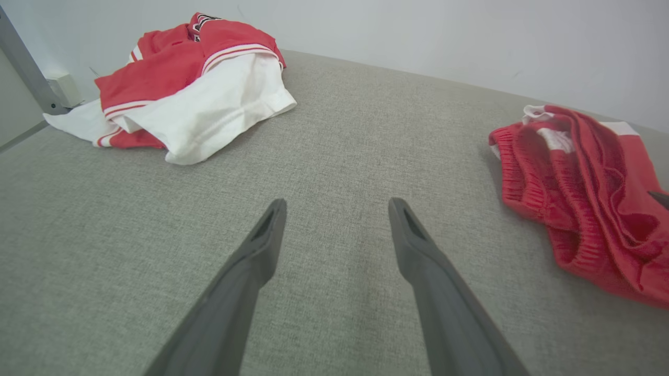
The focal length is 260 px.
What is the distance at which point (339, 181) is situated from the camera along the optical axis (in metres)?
0.190

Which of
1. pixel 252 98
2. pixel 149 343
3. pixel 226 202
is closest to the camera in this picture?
pixel 149 343

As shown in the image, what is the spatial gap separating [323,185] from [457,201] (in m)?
0.100

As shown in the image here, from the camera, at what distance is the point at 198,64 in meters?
0.233

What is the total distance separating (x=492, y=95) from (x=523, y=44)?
0.262 m

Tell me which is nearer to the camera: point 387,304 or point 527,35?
point 387,304

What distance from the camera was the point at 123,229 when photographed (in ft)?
0.512

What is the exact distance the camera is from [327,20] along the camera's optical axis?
50.8 cm

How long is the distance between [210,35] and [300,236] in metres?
0.235

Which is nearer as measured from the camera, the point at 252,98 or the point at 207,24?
the point at 252,98

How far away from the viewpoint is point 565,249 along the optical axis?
160 mm

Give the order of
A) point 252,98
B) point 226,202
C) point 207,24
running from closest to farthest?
point 226,202
point 252,98
point 207,24

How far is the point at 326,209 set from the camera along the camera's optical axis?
6.89 inches

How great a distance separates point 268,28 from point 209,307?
0.625 m

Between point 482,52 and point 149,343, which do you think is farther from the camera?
point 482,52

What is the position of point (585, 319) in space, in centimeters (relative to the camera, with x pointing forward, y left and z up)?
(14.2, -14.8, -7.1)

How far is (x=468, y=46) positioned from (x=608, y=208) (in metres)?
0.490

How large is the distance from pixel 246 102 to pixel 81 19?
29.92 inches

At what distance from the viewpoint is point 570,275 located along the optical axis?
6.22 inches

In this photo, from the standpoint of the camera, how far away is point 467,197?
19.0cm

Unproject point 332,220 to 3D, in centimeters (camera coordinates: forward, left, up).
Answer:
(17.0, 0.3, -1.4)

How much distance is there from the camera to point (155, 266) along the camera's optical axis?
14.5cm

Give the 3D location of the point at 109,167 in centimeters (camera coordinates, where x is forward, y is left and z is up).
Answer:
(18.6, 17.3, 2.5)
